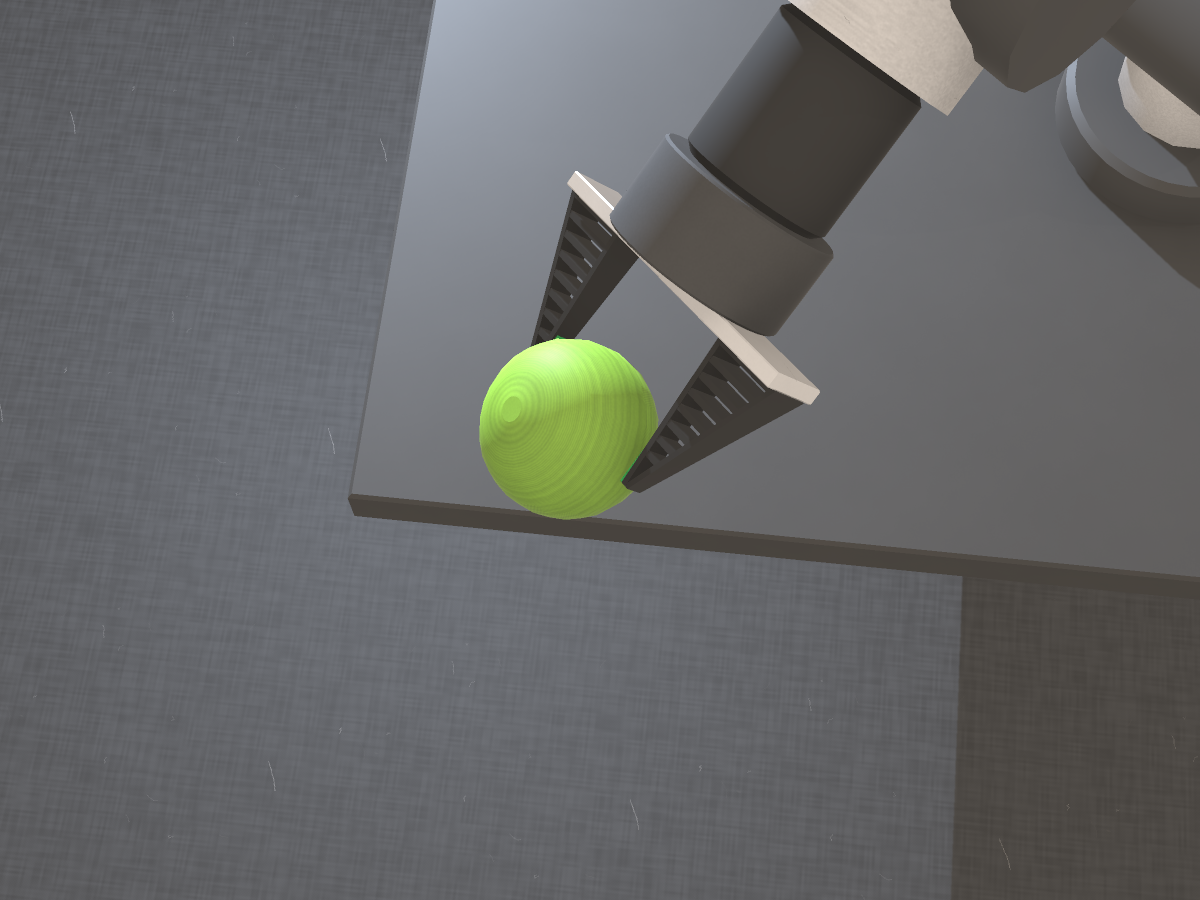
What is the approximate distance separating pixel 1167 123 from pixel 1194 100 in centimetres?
4.8

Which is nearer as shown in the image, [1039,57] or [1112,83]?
[1039,57]

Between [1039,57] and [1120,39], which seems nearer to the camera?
[1039,57]

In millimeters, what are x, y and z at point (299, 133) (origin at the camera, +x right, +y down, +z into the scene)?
(-346, -364, 2118)

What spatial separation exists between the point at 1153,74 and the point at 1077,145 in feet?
0.23

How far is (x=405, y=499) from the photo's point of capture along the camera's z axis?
92.9 centimetres

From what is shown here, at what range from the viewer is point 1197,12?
0.87 meters

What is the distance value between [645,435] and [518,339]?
342 mm

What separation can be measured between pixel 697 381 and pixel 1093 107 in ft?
1.49

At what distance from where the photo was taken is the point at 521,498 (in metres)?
0.63

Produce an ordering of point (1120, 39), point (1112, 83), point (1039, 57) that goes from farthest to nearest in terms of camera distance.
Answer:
1. point (1112, 83)
2. point (1120, 39)
3. point (1039, 57)

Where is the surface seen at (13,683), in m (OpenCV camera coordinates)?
(-0.598, 0.238, 1.874)

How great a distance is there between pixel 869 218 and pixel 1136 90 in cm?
15.1

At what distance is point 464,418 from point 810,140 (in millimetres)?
392

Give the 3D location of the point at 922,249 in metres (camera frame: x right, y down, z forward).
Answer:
(0.172, -0.107, 0.979)

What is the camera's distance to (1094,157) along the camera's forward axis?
96.8 cm

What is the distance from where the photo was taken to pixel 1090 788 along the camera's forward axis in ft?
5.97

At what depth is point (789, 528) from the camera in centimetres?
92.0

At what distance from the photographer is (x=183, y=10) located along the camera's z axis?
2.18 metres

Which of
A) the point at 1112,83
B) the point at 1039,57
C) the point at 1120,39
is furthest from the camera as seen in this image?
the point at 1112,83

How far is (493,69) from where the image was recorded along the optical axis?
1.02 m

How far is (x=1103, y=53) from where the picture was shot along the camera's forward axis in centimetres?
98.3

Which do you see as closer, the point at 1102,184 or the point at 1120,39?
the point at 1120,39
